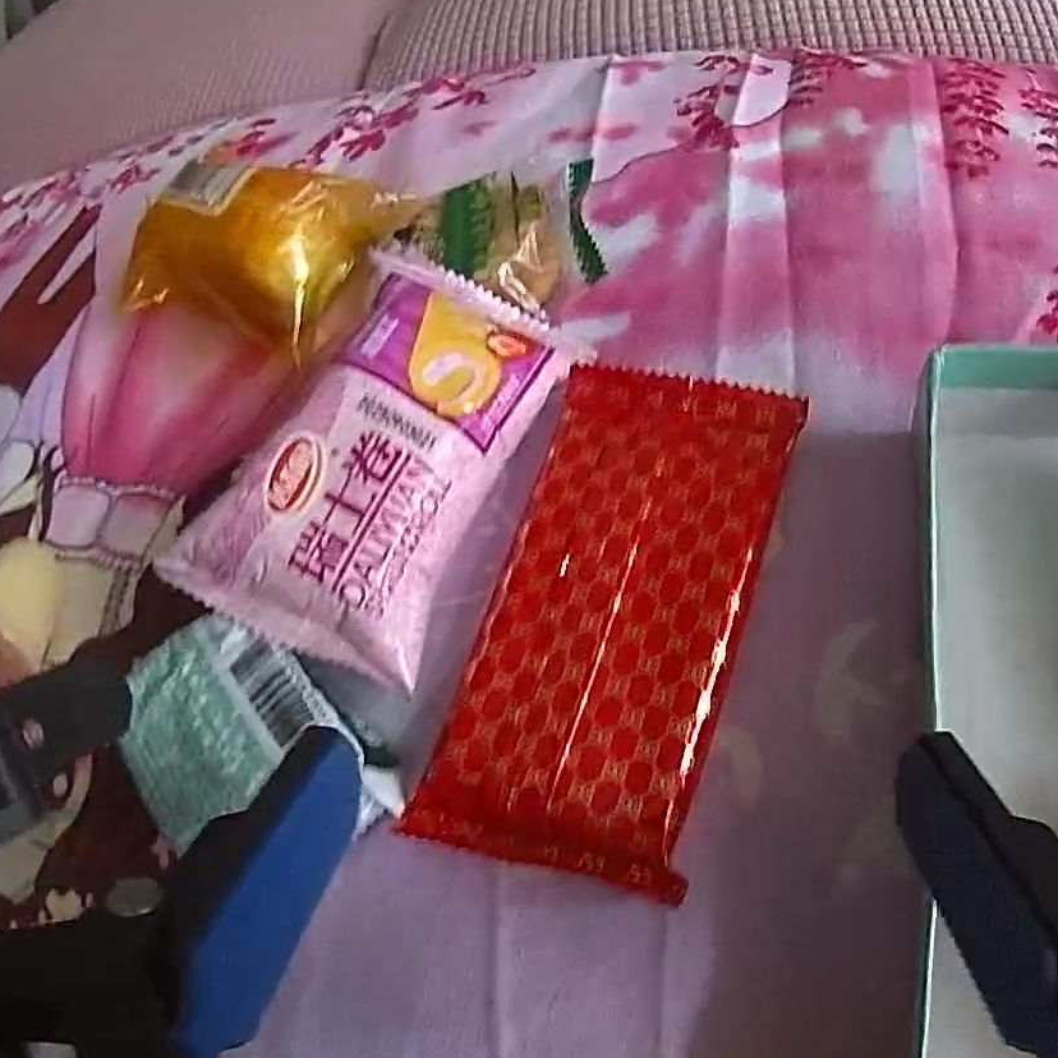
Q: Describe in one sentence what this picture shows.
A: Several wrapped packets in different colours lie on a pink and lilac printed fabric, with a pale-lined open box at the right and gripper jaws at the lower edges.
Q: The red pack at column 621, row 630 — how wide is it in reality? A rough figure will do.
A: 5 centimeters or so.
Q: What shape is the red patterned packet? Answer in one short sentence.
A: It is a long, flat rectangle.
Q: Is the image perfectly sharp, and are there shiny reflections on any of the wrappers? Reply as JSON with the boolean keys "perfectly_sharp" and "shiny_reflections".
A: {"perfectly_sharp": false, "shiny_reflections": true}
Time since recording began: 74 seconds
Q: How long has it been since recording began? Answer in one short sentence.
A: It has been 74 seconds since recording began.
